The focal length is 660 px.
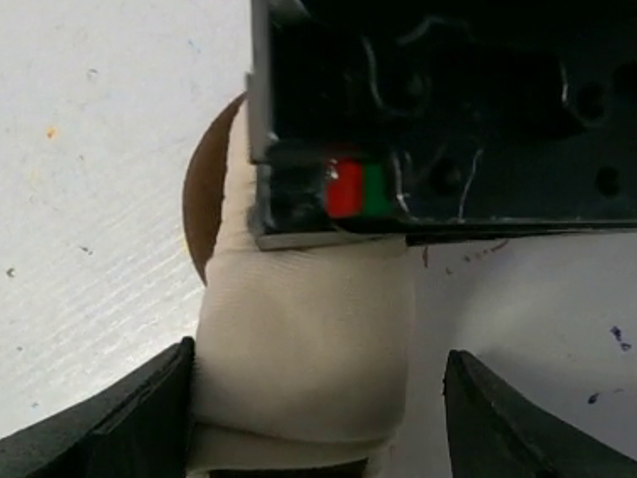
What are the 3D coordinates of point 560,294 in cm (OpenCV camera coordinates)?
(6.0, 1.4, 16.0)

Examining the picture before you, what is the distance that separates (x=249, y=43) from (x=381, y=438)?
11.9 cm

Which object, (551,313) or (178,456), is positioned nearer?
(178,456)

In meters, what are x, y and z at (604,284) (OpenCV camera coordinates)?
(0.070, 0.011, 0.158)

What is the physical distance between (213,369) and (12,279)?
9.9cm

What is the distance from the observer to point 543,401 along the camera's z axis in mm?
157

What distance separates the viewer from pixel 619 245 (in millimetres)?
158

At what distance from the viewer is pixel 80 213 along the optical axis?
0.647 ft

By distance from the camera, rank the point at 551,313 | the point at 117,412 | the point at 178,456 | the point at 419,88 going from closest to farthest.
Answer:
1. the point at 419,88
2. the point at 117,412
3. the point at 178,456
4. the point at 551,313

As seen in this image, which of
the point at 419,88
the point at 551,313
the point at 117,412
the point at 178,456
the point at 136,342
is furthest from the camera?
the point at 136,342

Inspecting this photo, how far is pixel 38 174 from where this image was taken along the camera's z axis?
0.666 feet

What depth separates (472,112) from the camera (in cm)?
6.3

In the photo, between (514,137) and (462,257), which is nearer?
(514,137)

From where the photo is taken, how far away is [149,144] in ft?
0.640

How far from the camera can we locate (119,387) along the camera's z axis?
0.114 metres

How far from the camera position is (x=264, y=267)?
0.131m

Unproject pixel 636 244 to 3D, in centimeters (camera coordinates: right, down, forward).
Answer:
(7.7, 0.1, 15.7)

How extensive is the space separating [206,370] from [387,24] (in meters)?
0.092

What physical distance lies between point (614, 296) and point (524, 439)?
82mm

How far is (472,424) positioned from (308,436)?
0.032 m

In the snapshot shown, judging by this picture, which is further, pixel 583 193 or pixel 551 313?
pixel 551 313

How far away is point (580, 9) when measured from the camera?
0.205 ft

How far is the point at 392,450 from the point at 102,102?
0.428ft
